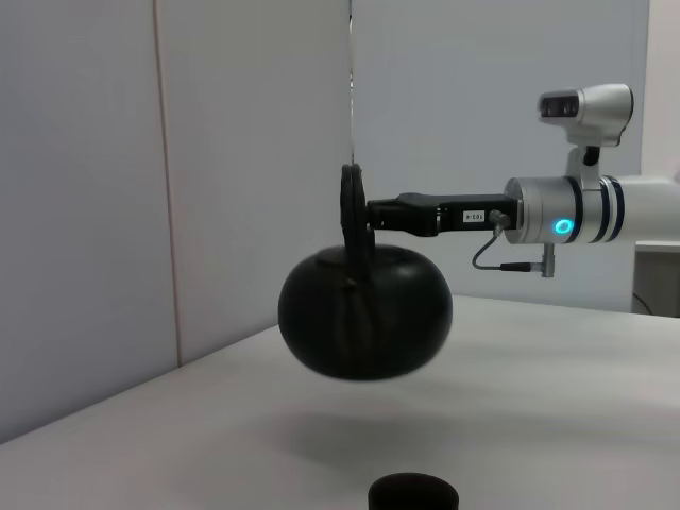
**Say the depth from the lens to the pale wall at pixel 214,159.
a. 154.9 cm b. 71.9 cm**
b

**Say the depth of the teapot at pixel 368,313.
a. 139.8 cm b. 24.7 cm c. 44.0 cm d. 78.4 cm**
c

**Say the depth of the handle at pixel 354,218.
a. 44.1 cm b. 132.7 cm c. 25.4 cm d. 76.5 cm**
a

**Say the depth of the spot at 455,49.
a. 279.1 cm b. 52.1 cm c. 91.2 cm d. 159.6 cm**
c

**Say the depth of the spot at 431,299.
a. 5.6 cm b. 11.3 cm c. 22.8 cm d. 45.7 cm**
d

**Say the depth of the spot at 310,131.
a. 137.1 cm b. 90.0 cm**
b

